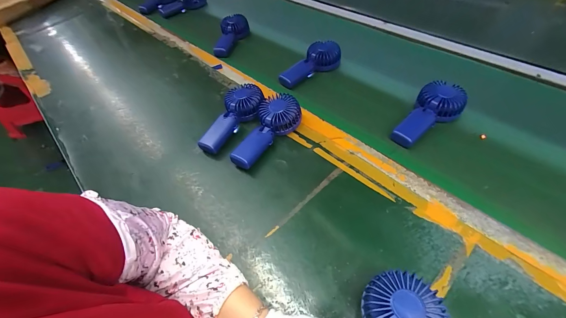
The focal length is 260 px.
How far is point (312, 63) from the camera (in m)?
0.641
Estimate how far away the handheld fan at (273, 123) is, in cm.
51.5
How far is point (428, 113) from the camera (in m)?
0.485
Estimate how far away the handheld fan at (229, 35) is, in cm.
78.6
